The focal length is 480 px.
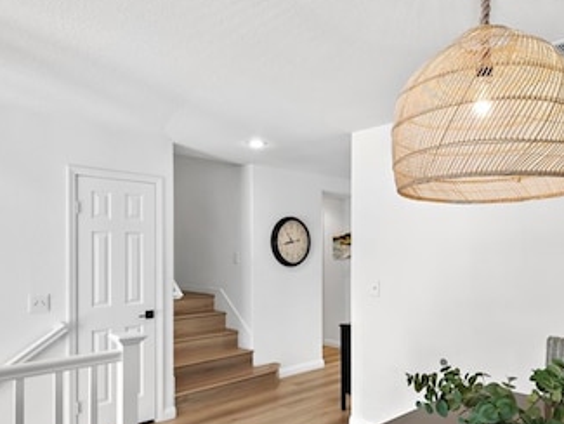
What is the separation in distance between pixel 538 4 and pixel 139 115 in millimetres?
2547

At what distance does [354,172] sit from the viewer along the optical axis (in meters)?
3.71

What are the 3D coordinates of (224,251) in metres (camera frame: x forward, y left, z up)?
(5.31, 0.60, -0.45)

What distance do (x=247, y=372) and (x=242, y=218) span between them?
5.22 feet

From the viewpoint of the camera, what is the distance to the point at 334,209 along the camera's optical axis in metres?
7.38

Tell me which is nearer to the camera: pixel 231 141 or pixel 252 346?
pixel 231 141

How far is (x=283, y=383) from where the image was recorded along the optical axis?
15.9 ft

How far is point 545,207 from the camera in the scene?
255 cm

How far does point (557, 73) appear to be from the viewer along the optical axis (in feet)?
3.66

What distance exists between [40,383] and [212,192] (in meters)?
2.68

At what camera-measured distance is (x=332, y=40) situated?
2.24 m

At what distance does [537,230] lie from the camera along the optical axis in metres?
2.58

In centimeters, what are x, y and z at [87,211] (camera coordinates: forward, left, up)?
(366, 140, -2)

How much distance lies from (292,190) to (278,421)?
8.35 feet

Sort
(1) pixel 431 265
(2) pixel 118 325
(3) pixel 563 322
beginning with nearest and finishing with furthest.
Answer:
(3) pixel 563 322
(1) pixel 431 265
(2) pixel 118 325

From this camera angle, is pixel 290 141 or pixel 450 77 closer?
pixel 450 77

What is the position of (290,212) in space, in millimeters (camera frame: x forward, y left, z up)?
(5375, -119, -32)

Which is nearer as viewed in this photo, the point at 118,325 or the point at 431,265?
the point at 431,265

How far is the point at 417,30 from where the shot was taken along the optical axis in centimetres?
209

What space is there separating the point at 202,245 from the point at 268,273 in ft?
3.10

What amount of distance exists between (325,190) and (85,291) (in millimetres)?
3114

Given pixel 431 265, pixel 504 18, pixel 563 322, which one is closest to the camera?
pixel 504 18

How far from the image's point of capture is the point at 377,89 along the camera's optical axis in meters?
2.80
